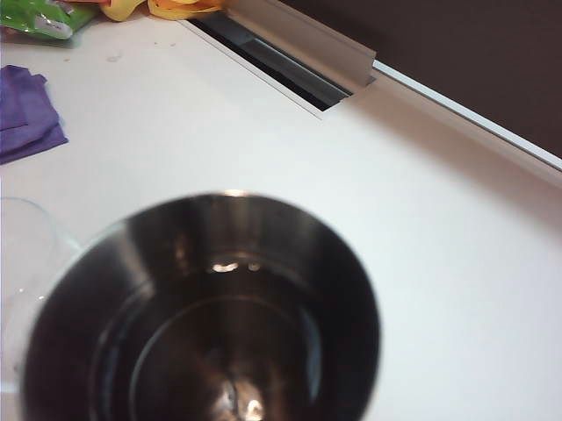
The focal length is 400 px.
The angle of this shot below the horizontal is 51 degrees.
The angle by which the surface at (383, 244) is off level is 0 degrees.
